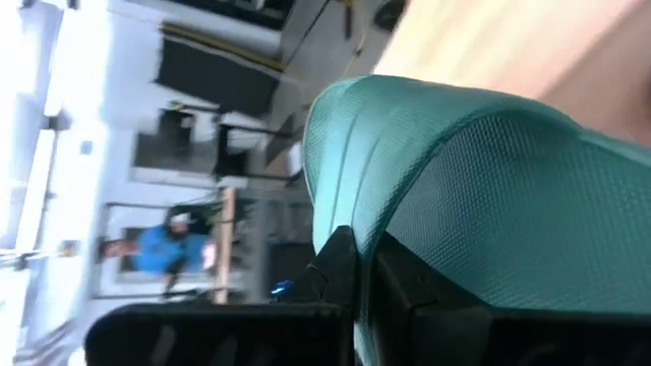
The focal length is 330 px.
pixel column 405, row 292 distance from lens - 0.06 m
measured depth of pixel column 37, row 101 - 3.81 m
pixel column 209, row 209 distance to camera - 3.58 m
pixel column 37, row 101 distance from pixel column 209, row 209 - 2.46 m
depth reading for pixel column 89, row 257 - 3.92 m
